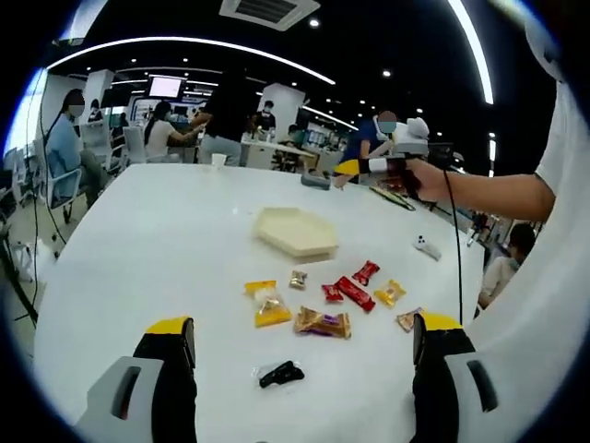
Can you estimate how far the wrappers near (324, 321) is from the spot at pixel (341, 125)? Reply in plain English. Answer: I'd say 6.68 metres.
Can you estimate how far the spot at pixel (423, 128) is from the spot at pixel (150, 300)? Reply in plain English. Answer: I'd say 0.52 metres.
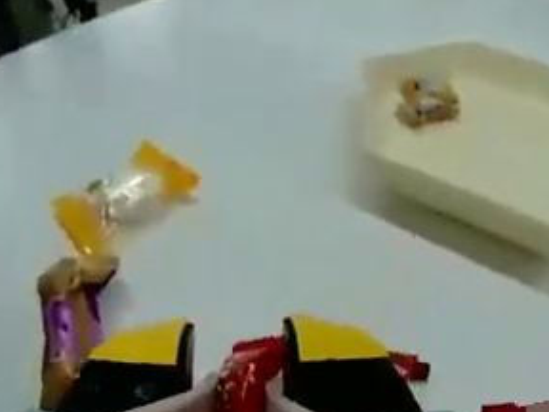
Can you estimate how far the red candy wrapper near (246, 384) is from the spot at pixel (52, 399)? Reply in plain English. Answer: I'd say 0.07 metres.
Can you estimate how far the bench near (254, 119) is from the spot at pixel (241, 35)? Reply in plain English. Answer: I'd say 0.18 metres.
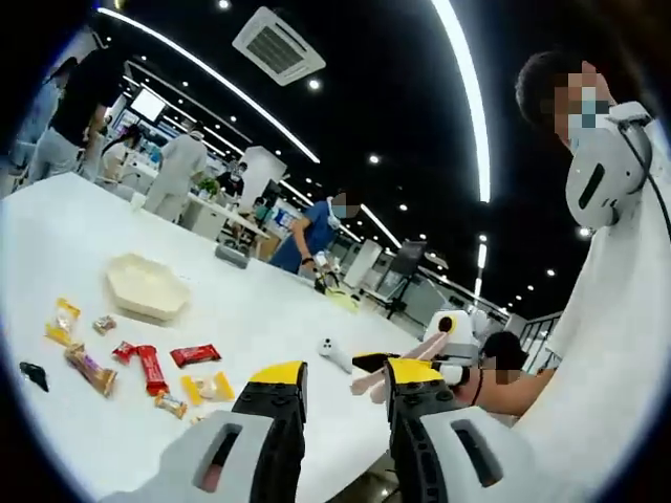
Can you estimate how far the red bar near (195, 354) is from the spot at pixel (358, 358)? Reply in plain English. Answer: I'd say 0.27 metres.
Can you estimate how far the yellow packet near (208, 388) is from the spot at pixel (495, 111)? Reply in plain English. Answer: I'd say 2.63 metres.
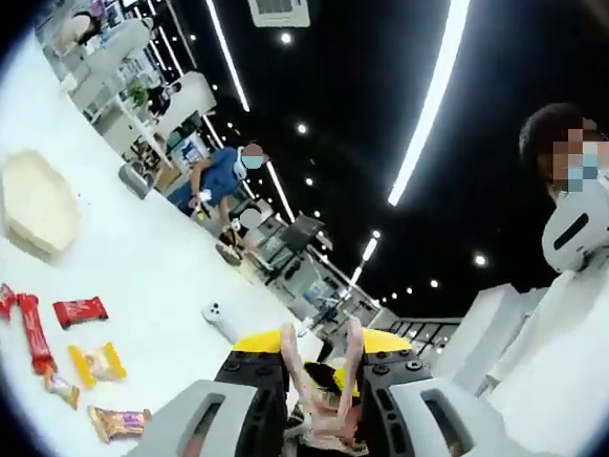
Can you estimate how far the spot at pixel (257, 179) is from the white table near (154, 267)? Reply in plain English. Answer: I'd say 5.79 metres.
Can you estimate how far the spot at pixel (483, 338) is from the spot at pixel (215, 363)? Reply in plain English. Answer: I'd say 2.68 metres.
